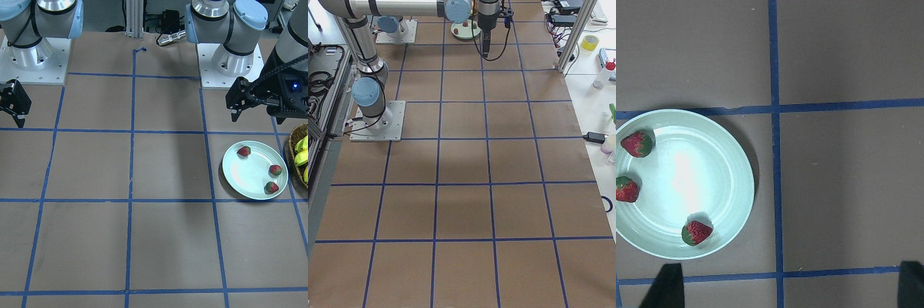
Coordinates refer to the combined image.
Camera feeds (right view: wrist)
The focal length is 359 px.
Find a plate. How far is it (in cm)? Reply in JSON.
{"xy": [697, 168], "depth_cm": 46.3}
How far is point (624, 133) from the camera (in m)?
0.437
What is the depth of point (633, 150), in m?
0.430
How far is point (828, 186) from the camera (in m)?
0.480
